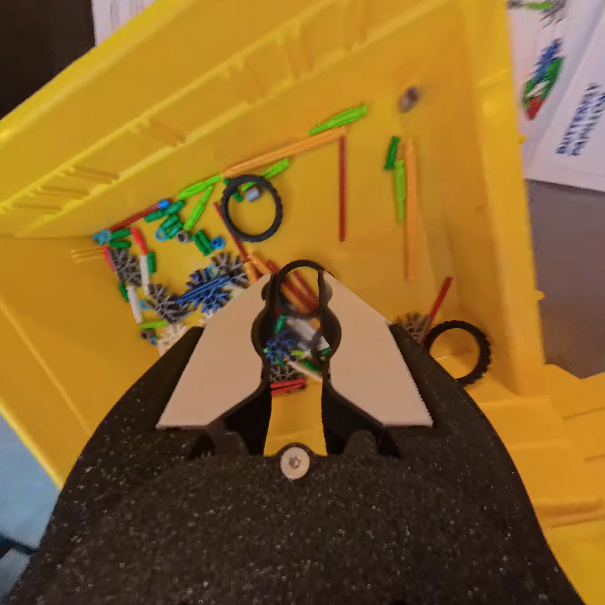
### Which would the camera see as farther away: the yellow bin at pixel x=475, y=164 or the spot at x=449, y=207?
The spot at x=449, y=207

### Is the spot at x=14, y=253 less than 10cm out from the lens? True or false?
False

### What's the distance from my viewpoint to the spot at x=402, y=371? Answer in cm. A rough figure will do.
8cm

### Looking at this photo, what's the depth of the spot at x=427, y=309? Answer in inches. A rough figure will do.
7in

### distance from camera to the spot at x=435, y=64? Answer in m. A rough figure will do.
0.13m

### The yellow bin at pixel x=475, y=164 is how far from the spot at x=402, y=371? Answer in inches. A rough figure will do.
4in

